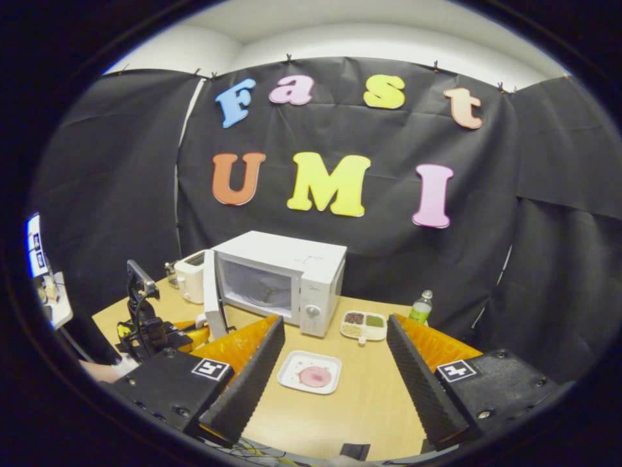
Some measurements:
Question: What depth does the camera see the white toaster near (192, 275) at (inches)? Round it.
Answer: 25 in

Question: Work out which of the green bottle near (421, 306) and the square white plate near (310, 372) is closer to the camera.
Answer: the square white plate

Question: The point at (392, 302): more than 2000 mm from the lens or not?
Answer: no

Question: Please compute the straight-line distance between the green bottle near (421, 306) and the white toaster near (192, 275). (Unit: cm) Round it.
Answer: 78 cm

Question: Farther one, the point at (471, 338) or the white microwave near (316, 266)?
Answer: the point at (471, 338)

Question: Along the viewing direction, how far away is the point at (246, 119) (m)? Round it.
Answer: 0.90 m

